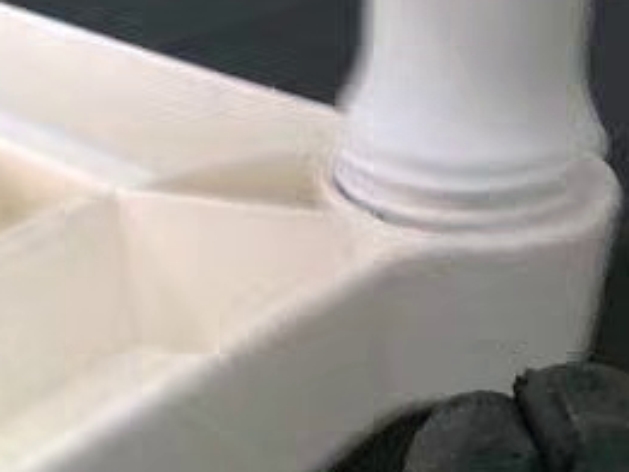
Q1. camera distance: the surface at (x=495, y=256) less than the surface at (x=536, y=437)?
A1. nope

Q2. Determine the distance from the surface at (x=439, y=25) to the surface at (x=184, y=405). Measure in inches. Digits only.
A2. 3.5

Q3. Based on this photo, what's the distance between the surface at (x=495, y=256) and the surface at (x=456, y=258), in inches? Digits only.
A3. 0.3

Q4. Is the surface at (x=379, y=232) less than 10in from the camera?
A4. yep

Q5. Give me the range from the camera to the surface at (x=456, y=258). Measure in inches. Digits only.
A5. 7.9

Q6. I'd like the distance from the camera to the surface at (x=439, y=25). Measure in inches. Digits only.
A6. 7.7

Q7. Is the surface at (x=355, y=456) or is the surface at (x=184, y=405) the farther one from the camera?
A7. surface at (x=355, y=456)

